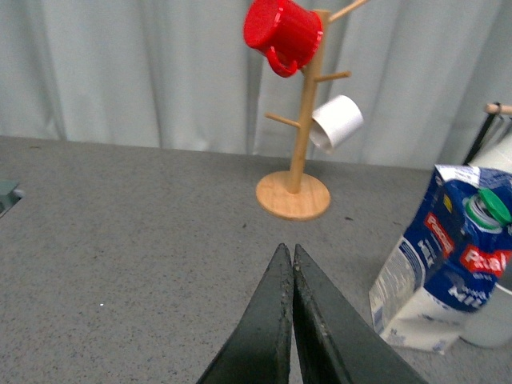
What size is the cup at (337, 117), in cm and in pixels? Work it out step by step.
Physical size ≈ 9.2 cm
Edge pixels: (313, 141), (354, 102)
Size in the image = √((354 − 313)² + (141 − 102)²) = 57 px
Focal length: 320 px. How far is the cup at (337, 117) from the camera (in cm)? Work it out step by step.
Depth = focal length × physical size ÷ size in the image = 320 × 9.2 ÷ 57 = 51.6 cm
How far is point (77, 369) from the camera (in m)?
0.32
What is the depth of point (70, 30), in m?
0.56
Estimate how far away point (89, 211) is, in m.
0.51
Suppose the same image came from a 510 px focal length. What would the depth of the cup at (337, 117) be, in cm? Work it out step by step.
Depth = focal length × physical size ÷ size in the image = 510 × 9.2 ÷ 57 = 82.3 cm
